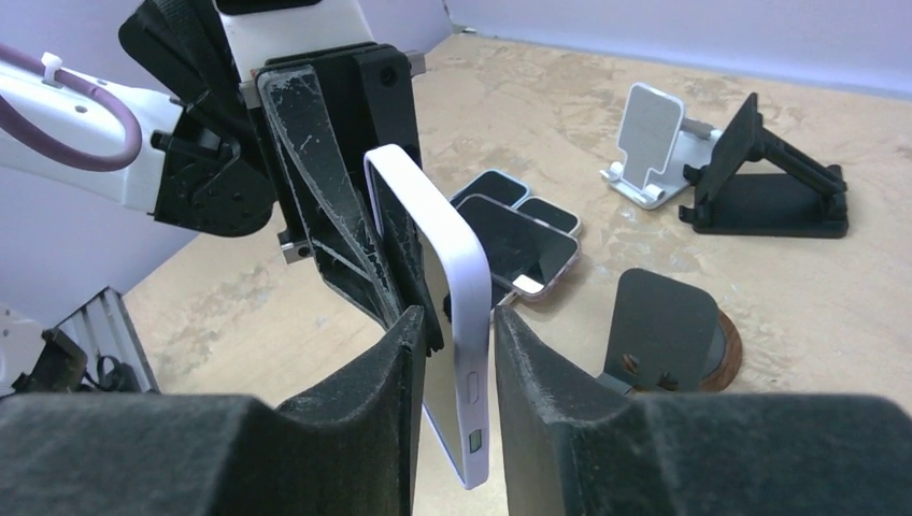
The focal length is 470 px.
Is the phone stand located at 666,142 to the gripper's left or to its right? Answer in JSON.
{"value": "right"}
Along the gripper's axis, how far is the phone stand located at 666,142 ahead of the jaws? Answer in centimeters. Answer in JSON.
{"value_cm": 26.1}
